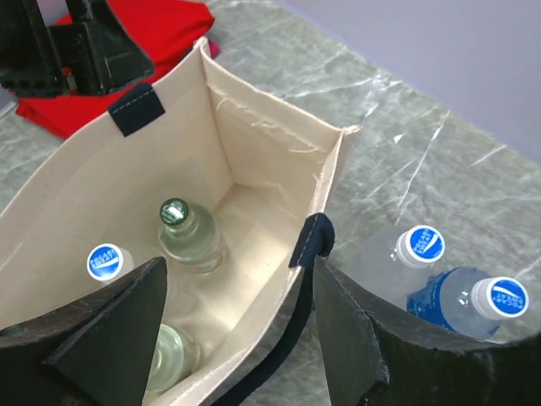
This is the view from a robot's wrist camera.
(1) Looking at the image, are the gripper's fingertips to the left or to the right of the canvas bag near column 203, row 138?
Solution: Right
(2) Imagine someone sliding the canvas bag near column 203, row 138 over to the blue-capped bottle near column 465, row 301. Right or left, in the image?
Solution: Right
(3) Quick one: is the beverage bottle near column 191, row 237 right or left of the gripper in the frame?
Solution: Left
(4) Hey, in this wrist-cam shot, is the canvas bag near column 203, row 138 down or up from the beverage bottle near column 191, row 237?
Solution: Up
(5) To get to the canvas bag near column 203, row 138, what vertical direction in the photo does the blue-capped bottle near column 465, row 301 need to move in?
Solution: Up
